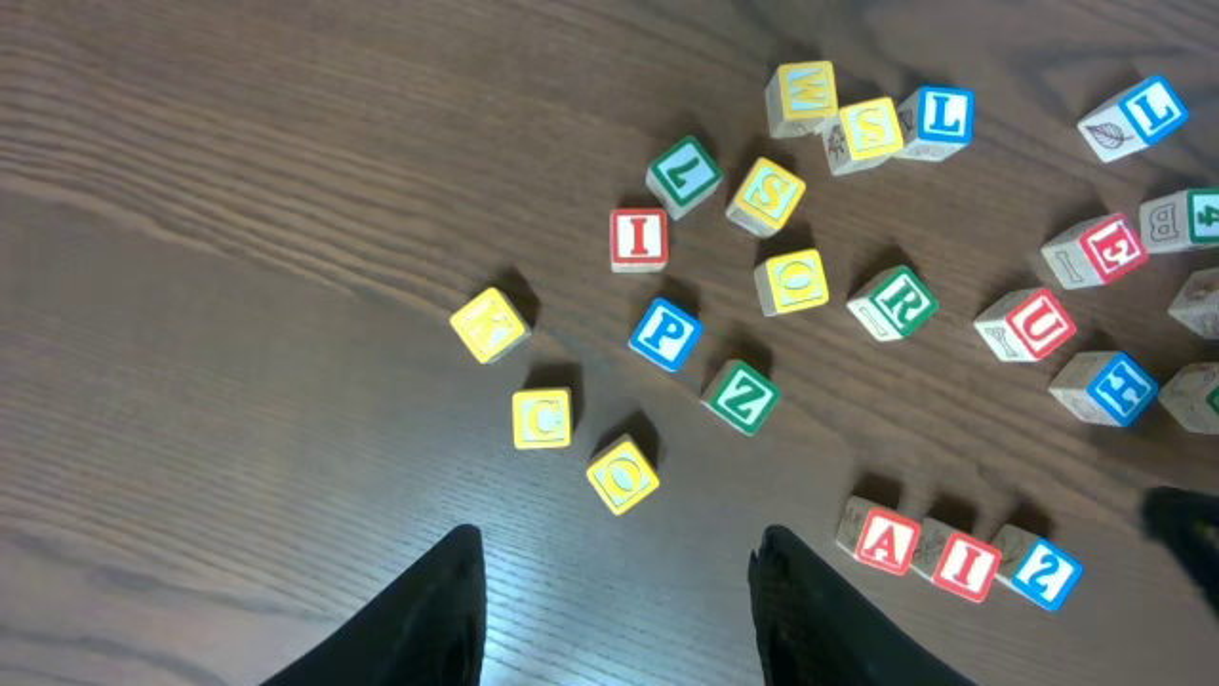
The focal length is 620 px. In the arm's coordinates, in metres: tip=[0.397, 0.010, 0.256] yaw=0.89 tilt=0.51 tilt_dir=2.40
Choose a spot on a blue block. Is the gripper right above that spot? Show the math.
Blue block: pixel (667, 334)
Going straight down, the gripper lands at: (597, 427)
Gap right in the picture ≈ 0.036 m
Gap up in the picture ≈ 0.052 m
Picture right, in the arm's axes = (cos(yaw), sin(yaw)) = (cos(0.89), sin(0.89)) = (0.629, 0.777)
Picture up, in the arm's axes = (-sin(yaw), cos(yaw)) = (-0.777, 0.629)
Move = gap right × picture right + gap up × picture up = 0.036 × (0.629, 0.777) + 0.052 × (-0.777, 0.629) = (-0.018, 0.061) m
Goal = tip + move = (0.397, 0.010) + (-0.018, 0.061) = (0.379, 0.071) m
Distance to move = √((-0.018)² + 0.061²) = 0.064 m
Lined up (within 0.02 m)? 0.064 ≥ 0.02, so no
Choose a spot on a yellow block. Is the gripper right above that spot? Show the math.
Yellow block: pixel (623, 479)
Going straight down, the gripper lands at: (597, 427)
Gap right in the picture ≈ 0.014 m
Gap up in the picture ≈ -0.025 m
Picture right, in the arm's axes = (cos(yaw), sin(yaw)) = (cos(0.89), sin(0.89)) = (0.629, 0.777)
Picture up, in the arm's axes = (-sin(yaw), cos(yaw)) = (-0.777, 0.629)
Move = gap right × picture right + gap up × picture up = 0.014 × (0.629, 0.777) + (-0.025) × (-0.777, 0.629) = (0.028, -0.005) m
Goal = tip + move = (0.397, 0.010) + (0.028, -0.005) = (0.425, 0.005) m
Distance to move = √(0.028² + (-0.005)²) = 0.028 m
Lined up (within 0.02 m)? 0.028 ≥ 0.02, so no
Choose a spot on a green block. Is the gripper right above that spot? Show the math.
Green block: pixel (743, 393)
Going straight down, the gripper lands at: (597, 427)
Gap right in the picture ≈ 0.077 m
Gap up in the picture ≈ 0.021 m
Picture right, in the arm's axes = (cos(yaw), sin(yaw)) = (cos(0.89), sin(0.89)) = (0.629, 0.777)
Picture up, in the arm's axes = (-sin(yaw), cos(yaw)) = (-0.777, 0.629)
Move = gap right × picture right + gap up × picture up = 0.077 × (0.629, 0.777) + 0.021 × (-0.777, 0.629) = (0.032, 0.073) m
Goal = tip + move = (0.397, 0.010) + (0.032, 0.073) = (0.429, 0.083) m
Distance to move = √(0.032² + 0.073²) = 0.080 m
Lined up (within 0.02 m)? 0.080 ≥ 0.02, so no
